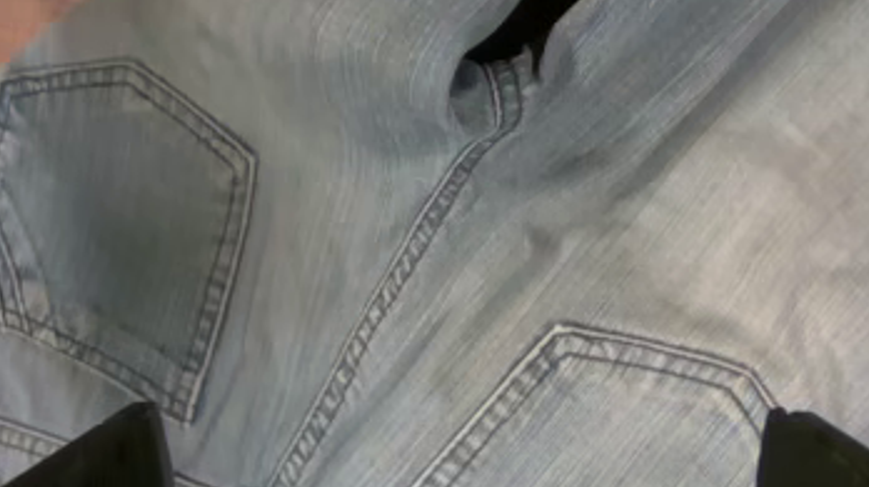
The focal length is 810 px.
left or right from the jaws to the denim seen at column 865, row 186 ... Right
gripper approach distance the denim seen at column 865, row 186 ... 18 cm
